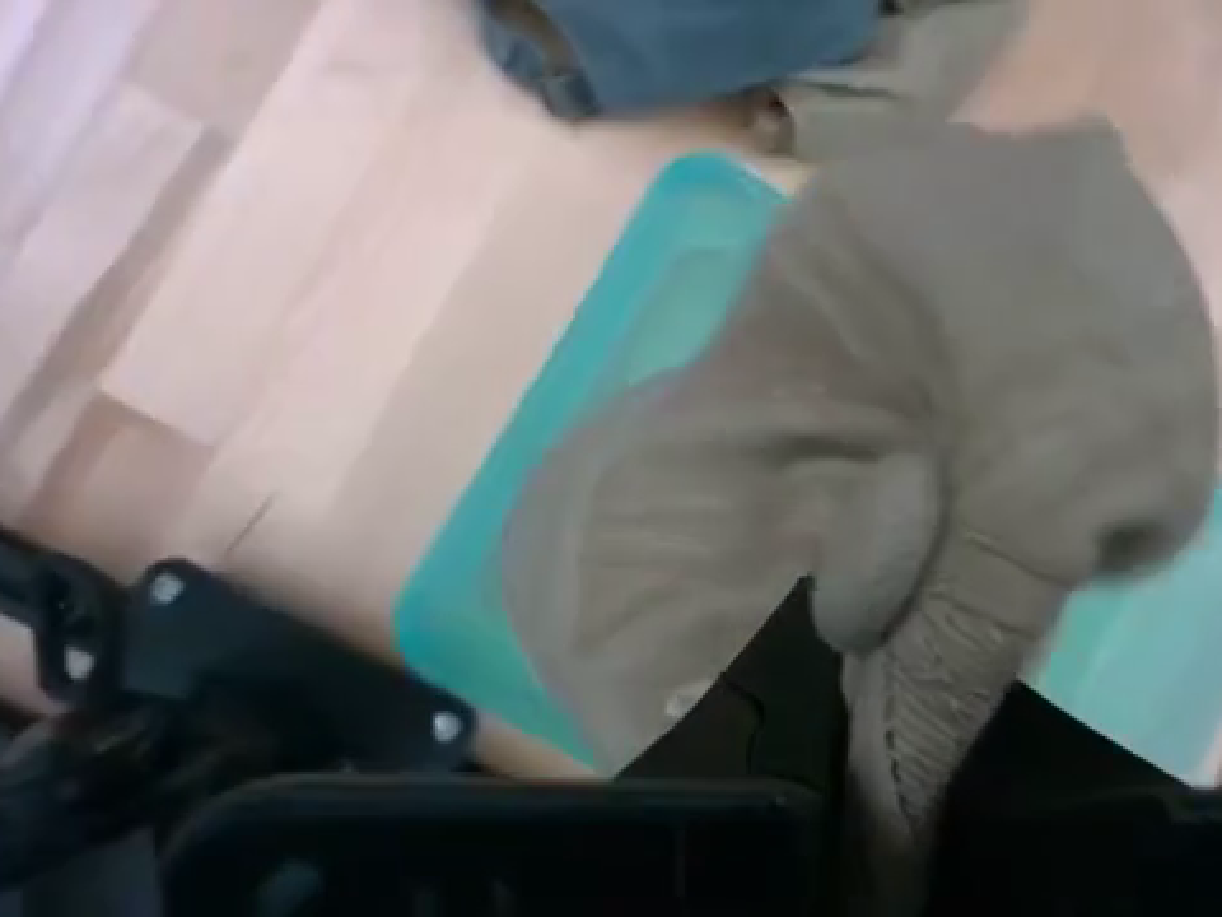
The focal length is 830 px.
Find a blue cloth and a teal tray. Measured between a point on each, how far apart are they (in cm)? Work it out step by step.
Blue cloth: pixel (665, 52), depth ≈ 28.3 cm
Teal tray: pixel (1159, 638), depth ≈ 34.9 cm
Gap in the image plane ≈ 29.7 cm
Depth gap = 34.9 − 28.3 = 6.6 cm
Straight-line distance = √(gap in the image plane² + depth gap²) = √(29.7² + 6.6²) = 30.4 cm
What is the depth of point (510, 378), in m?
0.315
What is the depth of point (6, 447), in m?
0.293
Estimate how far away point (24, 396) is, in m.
0.294
